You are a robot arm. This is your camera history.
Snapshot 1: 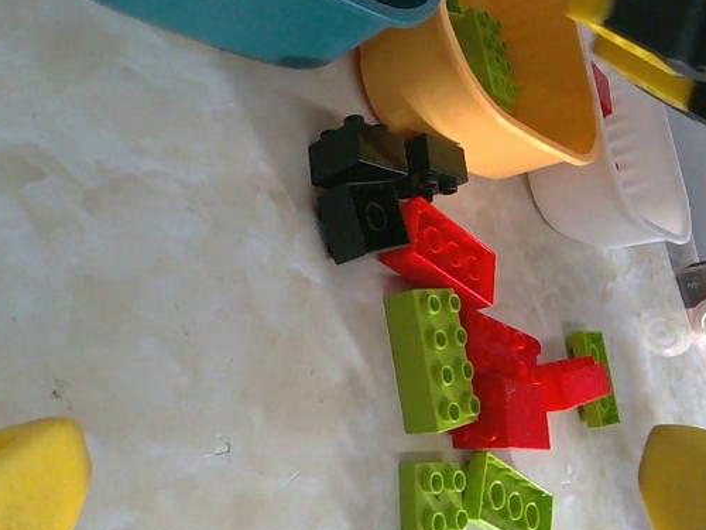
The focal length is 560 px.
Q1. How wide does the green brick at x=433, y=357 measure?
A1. 35 millimetres.

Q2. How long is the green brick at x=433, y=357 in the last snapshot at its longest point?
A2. 63 millimetres.

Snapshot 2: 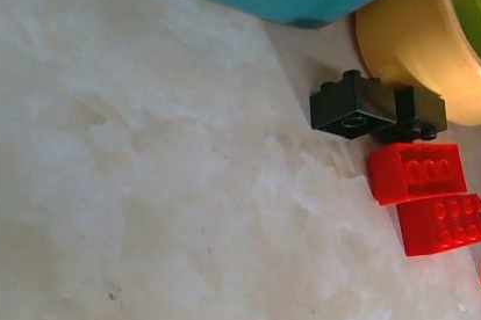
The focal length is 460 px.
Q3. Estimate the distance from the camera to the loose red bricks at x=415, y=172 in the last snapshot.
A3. 254 millimetres.

